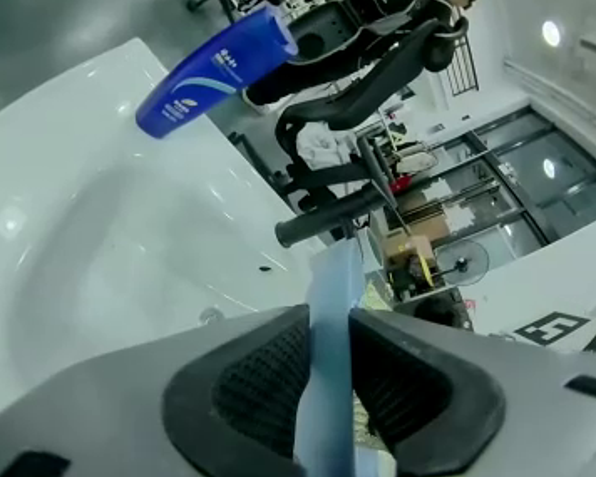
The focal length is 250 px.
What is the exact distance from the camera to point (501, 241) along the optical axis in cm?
339.1

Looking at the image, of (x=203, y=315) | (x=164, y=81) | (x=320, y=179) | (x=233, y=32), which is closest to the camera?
(x=233, y=32)

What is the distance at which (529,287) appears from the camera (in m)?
2.598

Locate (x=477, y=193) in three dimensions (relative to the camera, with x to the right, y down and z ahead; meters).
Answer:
(3.344, -0.733, 3.994)

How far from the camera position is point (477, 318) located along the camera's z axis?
2.843 meters

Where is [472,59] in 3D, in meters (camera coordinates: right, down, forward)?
(4.011, -3.981, 4.055)

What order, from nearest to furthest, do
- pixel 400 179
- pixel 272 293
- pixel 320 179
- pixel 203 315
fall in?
pixel 203 315 → pixel 272 293 → pixel 320 179 → pixel 400 179

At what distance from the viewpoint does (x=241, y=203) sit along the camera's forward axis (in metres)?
0.361

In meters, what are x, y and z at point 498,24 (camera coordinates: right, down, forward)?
(4.337, -4.487, 3.236)

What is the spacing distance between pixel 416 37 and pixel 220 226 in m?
0.787

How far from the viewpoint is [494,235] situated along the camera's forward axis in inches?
137.77

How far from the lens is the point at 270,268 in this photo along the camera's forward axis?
403 millimetres

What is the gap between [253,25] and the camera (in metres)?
0.154

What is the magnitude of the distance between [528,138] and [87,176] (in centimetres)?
639.9

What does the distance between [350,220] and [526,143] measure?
19.672 ft

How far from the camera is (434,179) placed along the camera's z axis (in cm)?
464.1

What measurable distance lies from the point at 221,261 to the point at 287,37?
0.909 ft

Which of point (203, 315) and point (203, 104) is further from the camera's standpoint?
point (203, 315)

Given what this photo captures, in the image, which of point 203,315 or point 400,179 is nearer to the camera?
point 203,315

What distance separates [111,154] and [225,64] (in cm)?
13.8

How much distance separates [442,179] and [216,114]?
15.713 feet

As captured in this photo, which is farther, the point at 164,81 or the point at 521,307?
the point at 521,307

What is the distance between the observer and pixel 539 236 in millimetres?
3040
